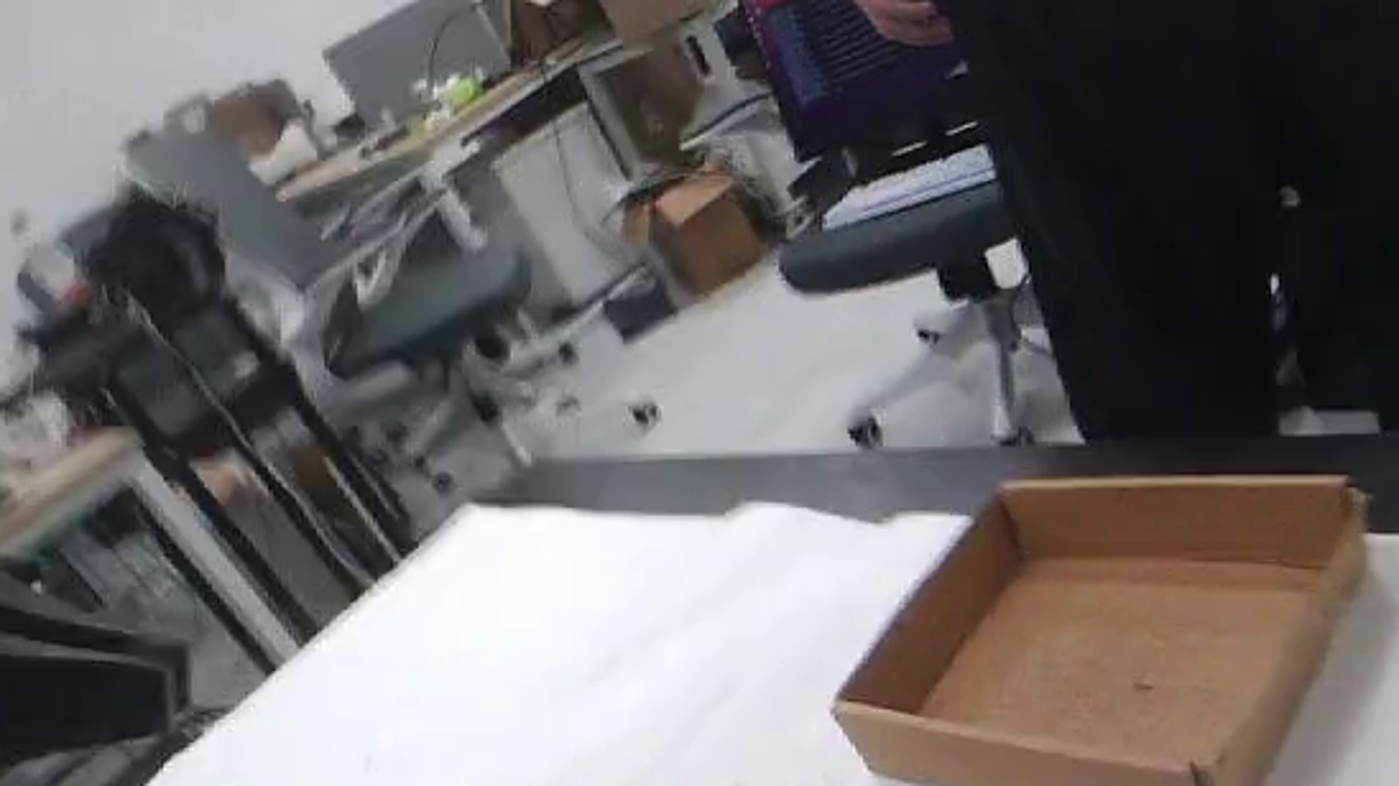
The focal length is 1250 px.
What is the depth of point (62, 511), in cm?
172.0
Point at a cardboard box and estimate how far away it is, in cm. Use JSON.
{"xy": [1109, 649], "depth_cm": 51.6}
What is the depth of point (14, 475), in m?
1.915
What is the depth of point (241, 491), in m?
2.485
